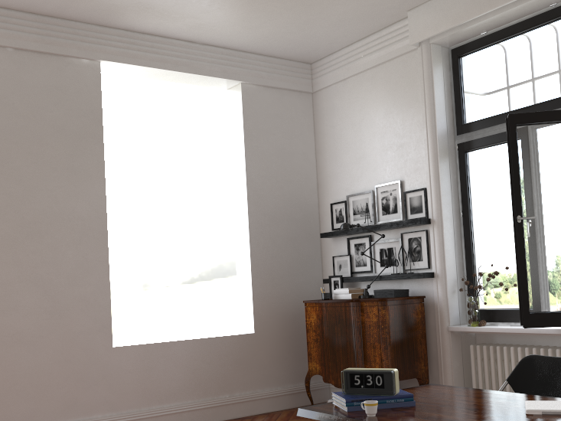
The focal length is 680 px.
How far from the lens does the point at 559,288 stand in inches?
217

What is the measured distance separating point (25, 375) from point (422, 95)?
4571 millimetres

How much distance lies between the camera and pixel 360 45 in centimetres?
753

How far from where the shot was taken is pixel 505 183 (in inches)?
251

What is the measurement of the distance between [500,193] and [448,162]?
0.60m

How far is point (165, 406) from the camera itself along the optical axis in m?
6.61

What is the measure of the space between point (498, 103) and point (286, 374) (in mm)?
3597

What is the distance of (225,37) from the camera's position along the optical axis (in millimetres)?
7201

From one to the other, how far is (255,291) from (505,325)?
8.63ft

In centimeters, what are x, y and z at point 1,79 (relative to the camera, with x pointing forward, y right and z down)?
(609, -250, -117)

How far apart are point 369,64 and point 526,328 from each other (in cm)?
324

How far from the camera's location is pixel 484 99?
21.6ft

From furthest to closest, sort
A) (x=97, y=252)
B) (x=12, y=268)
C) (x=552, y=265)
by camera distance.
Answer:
(x=97, y=252) → (x=12, y=268) → (x=552, y=265)

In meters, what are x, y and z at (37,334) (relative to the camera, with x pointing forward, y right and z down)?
(5.97, -2.19, 1.11)

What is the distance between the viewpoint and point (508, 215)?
633 cm

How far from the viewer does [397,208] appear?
702cm

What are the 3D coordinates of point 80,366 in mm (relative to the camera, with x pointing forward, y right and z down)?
(6161, -1854, 1444)

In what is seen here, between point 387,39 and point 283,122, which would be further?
point 283,122

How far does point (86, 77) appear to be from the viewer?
6.57 meters

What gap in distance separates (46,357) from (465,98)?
4.67 meters

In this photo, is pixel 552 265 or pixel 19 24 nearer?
pixel 552 265

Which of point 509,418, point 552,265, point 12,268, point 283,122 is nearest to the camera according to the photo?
point 509,418

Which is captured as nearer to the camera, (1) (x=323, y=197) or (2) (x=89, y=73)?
(2) (x=89, y=73)
